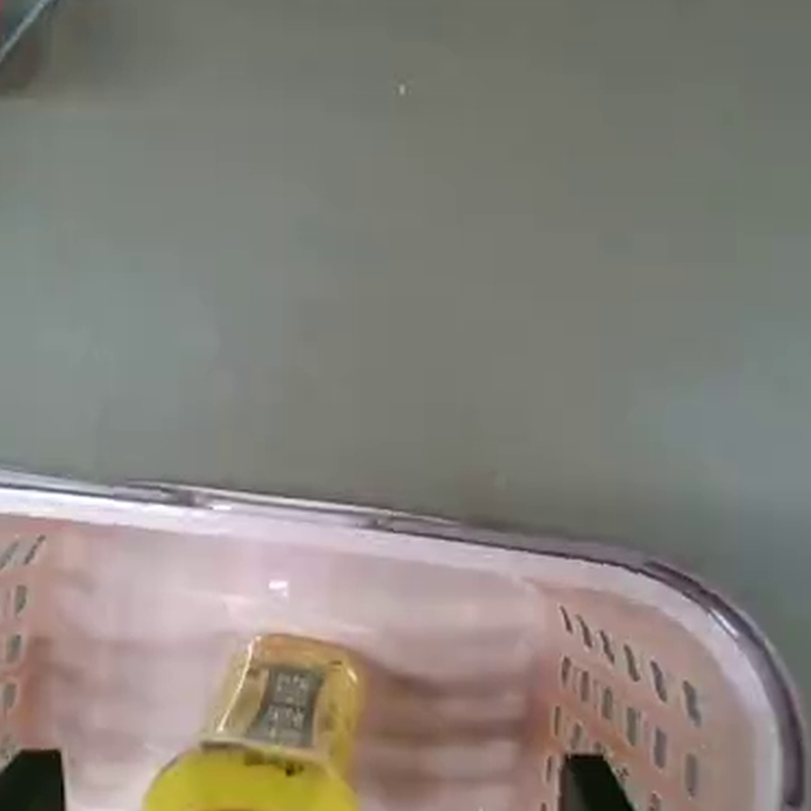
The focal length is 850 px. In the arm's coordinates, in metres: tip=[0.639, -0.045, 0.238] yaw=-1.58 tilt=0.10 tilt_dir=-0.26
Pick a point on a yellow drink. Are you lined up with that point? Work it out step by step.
Yellow drink: at (254, 803)
Spot straight below the gripper: (340, 586)
Offset right in the picture ≈ -0.020 m
Offset up in the picture ≈ -0.032 m
Picture right, in the arm's axes = (cos(yaw), sin(yaw)) = (cos(-1.58), sin(-1.58)) = (-0.009, -1.000)
Picture up, in the arm's axes = (-sin(yaw), cos(yaw)) = (1.000, -0.009)
Move = offset right × picture right + offset up × picture up = -0.020 × (-0.009, -1.000) + (-0.032) × (1.000, -0.009) = (-0.032, 0.020) m
Goal = tip + move = (0.639, -0.045) + (-0.032, 0.020) = (0.607, -0.025) m
Distance to move = √((-0.032)² + 0.020²) = 0.038 m
Lined up (within 0.02 m)? 0.038 ≥ 0.02, so no
